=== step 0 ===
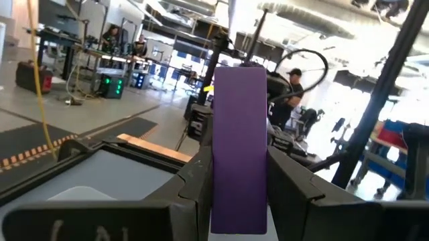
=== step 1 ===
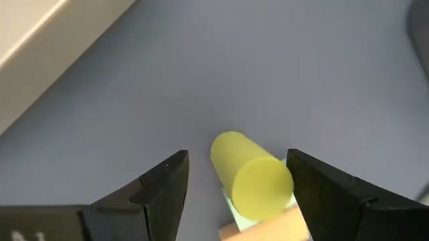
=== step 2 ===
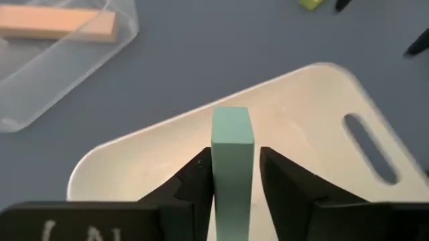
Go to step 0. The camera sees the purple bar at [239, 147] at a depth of 0.1 m.
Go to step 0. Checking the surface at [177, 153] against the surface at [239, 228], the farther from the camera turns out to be the surface at [177, 153].
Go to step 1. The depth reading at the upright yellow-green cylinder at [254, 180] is 0.1 m.
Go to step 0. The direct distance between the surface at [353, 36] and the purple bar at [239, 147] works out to 4.7 m.
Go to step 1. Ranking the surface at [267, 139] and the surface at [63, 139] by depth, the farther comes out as the surface at [267, 139].
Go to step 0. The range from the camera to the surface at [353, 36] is 3.8 m.
